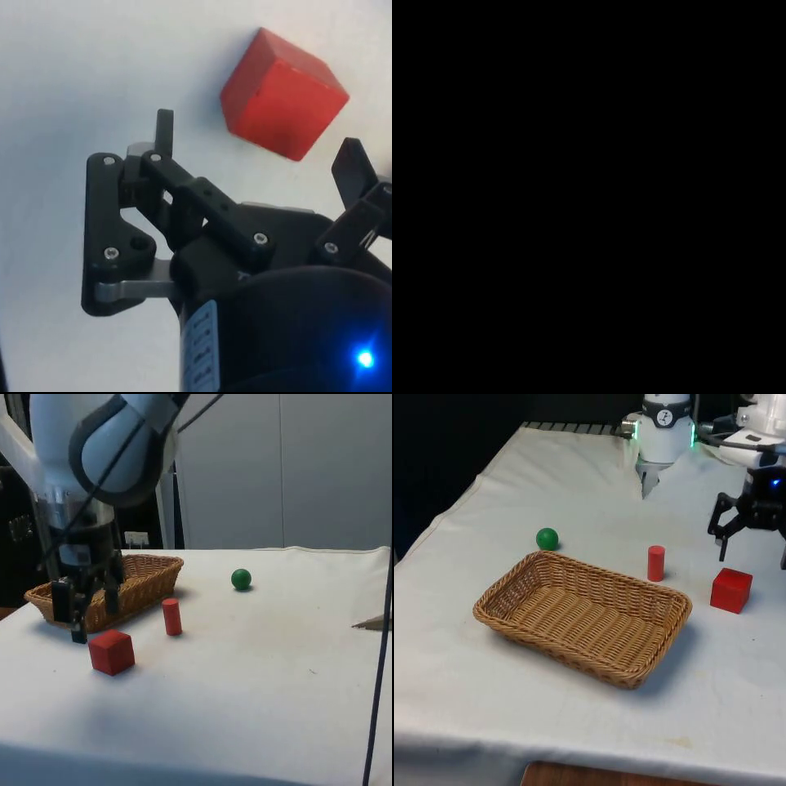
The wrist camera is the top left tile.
The distance between the lens and the small red wooden cube located at (283,92) is 265 mm.
In reality, the small red wooden cube located at (283,92) is 67 mm wide.
